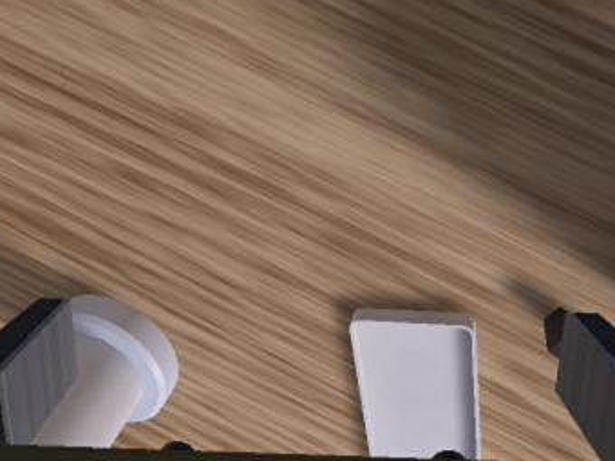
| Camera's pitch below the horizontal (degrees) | 54° |
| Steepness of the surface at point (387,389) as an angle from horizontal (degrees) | 0° |
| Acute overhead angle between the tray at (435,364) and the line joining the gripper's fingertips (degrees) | 80° |
